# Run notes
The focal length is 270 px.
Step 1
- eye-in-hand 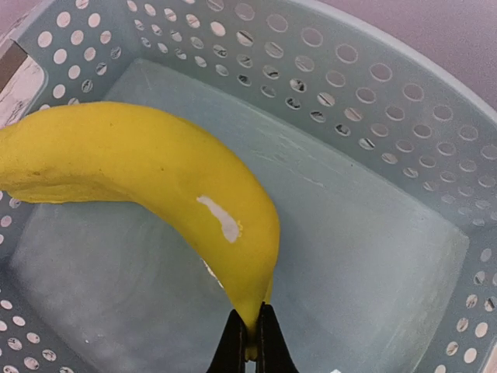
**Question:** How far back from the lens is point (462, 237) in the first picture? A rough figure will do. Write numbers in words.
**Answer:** one hundred thirty-six millimetres

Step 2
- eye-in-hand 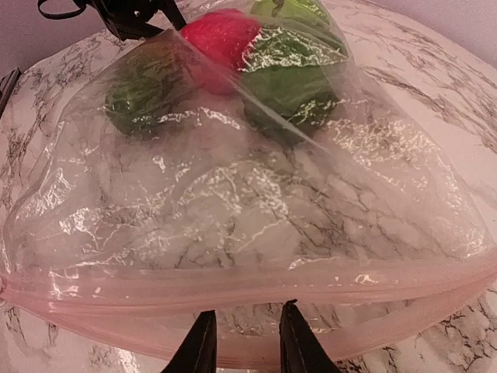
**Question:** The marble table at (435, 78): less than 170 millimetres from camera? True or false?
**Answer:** false

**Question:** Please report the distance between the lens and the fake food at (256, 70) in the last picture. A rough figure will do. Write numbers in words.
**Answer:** one hundred seventy-two millimetres

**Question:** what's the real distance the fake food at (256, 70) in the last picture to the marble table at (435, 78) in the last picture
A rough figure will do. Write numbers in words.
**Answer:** two hundred twenty-four millimetres

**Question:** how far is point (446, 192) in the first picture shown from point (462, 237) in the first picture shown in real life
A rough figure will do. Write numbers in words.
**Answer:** forty-two millimetres

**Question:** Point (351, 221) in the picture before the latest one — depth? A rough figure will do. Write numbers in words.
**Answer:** one hundred forty-four millimetres

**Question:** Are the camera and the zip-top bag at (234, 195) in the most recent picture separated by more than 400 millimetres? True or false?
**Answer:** false

